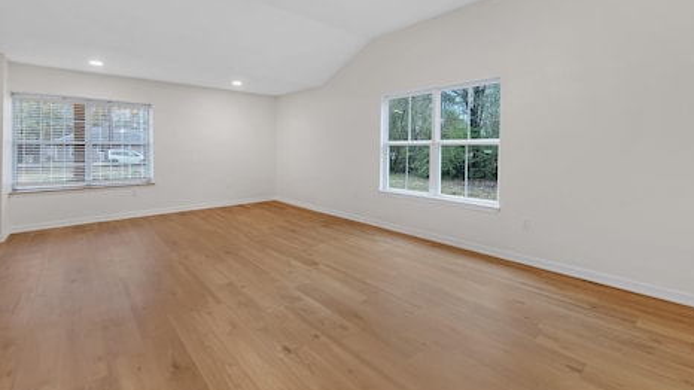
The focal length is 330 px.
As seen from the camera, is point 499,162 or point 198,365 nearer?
point 198,365

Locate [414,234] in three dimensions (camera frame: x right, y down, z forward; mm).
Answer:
(919, 544, 4523)

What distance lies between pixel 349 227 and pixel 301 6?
2958mm

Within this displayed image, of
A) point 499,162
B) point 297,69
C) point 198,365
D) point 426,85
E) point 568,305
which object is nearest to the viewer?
point 198,365

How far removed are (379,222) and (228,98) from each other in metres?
4.00

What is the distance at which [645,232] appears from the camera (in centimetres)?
269

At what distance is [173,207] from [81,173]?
144 cm

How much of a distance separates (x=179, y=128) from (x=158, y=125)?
342 millimetres

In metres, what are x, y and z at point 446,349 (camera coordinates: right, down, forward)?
(0.58, 0.91, 1.94)

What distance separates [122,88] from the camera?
5.43 m

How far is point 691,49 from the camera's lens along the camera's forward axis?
8.08 feet

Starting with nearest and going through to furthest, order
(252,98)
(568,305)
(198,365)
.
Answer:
(198,365), (568,305), (252,98)

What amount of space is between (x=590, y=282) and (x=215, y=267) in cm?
348

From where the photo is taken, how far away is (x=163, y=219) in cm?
549

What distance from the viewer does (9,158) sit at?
455 centimetres

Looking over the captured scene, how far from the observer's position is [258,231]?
4.71 metres

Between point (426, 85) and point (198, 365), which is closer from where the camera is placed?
point (198, 365)

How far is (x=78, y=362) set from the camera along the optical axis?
175cm

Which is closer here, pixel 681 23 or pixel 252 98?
pixel 681 23

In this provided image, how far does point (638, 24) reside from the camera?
268 centimetres

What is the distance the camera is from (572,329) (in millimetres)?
2161

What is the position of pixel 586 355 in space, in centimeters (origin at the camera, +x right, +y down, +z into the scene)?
(137, 92, 189)

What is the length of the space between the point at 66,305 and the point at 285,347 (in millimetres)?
1765
